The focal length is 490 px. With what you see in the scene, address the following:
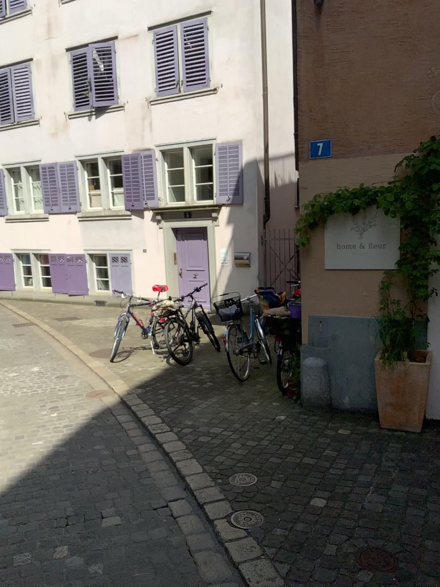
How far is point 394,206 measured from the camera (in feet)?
13.4

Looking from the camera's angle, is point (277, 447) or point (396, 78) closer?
point (277, 447)

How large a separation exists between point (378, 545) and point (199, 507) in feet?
3.46

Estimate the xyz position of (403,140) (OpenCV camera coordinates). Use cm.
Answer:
(156, -130, 418)

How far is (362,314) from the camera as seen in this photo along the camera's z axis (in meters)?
4.55

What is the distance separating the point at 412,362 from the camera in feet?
13.6

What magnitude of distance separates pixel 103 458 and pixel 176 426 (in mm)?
767

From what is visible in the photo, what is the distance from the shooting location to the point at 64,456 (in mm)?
3834

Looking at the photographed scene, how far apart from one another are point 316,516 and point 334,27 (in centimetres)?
392

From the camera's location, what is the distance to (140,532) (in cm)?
276

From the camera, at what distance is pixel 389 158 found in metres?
4.25

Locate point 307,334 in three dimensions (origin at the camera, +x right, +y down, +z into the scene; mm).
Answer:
(849, 424, 4832)

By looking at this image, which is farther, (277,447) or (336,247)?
(336,247)

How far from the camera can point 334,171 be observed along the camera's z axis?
4.45 m

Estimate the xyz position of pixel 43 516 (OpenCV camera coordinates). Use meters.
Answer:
(-1.07, 1.35, 2.96)

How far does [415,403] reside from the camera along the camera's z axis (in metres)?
4.09

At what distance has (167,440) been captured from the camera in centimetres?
406

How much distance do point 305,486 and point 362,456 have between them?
0.69 m

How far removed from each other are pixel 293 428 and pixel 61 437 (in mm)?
1991

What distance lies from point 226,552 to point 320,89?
3.78m
